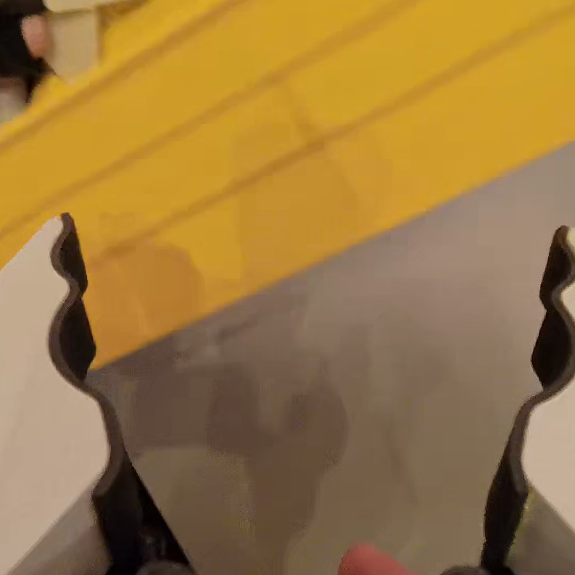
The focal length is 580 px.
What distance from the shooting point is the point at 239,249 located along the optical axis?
0.634 ft

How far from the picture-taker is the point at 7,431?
78 mm

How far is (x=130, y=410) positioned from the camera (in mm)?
369

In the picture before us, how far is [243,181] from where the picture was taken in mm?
171

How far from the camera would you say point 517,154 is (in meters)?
0.18

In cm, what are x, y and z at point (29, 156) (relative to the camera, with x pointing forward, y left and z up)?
(15.4, 6.7, 3.5)

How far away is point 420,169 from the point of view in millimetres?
179

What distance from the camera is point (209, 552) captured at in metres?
0.30

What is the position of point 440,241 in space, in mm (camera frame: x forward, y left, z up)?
(391, -104, 33)

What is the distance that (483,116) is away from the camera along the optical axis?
167 millimetres

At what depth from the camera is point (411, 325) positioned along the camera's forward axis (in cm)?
35.3
